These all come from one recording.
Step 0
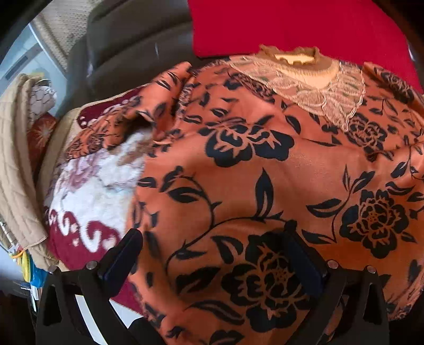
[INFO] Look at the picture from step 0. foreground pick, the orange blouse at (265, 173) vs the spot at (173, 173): the orange blouse at (265, 173)
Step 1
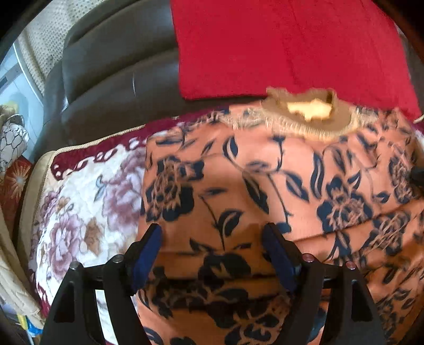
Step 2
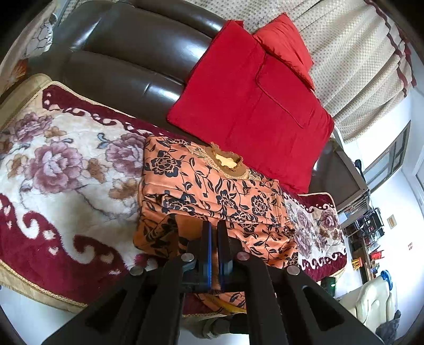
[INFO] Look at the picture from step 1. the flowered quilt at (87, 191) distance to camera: 23.1 centimeters
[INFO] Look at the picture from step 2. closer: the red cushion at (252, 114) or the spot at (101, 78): the spot at (101, 78)
